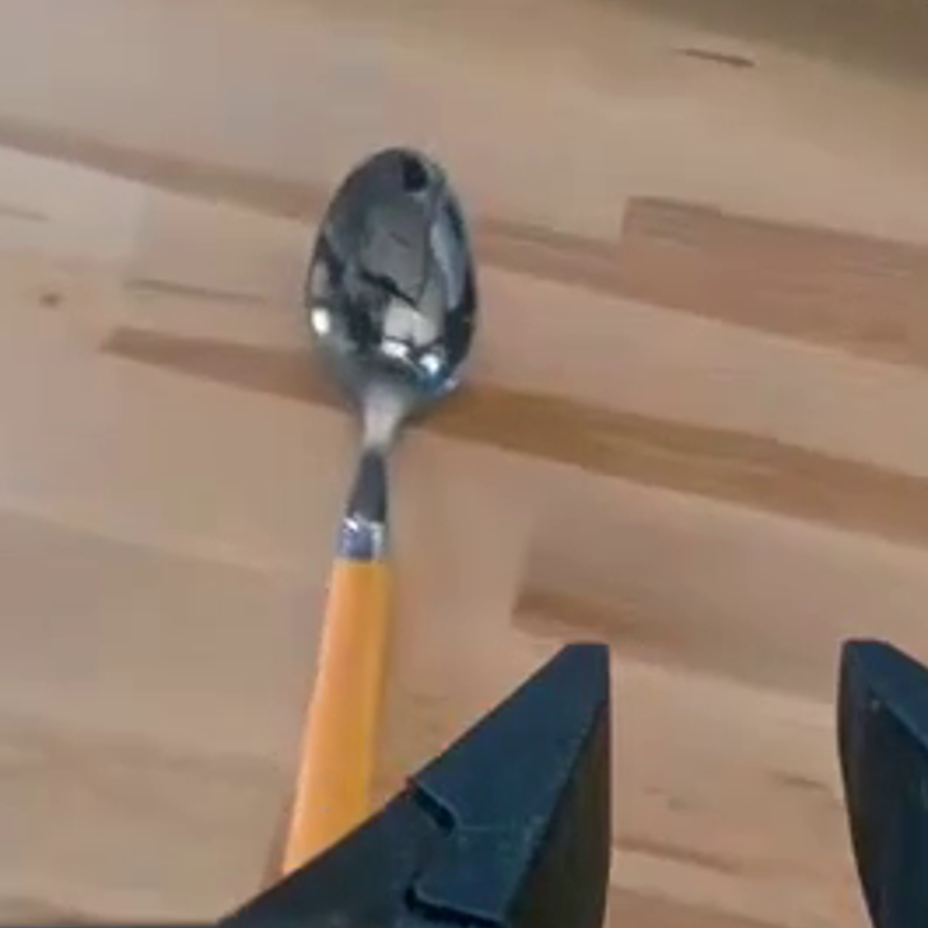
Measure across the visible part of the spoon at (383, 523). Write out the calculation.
Physical span ≈ 14.9 cm
Opposite edges: (374, 768), (397, 149)
Span in pixels = √((397 - 374)² + (768 - 149)²) = 619 px
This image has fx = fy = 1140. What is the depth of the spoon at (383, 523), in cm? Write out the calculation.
Distance = focal length · physical span / span in pixels = 1140 · 14.9 / 619 = 27.4 cm
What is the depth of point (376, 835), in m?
0.068
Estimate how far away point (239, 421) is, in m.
0.283
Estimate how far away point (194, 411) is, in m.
0.282
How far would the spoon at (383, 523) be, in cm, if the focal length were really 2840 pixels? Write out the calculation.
Distance = focal length · physical span / span in pixels = 2840 · 14.9 / 619 = 68.4 cm
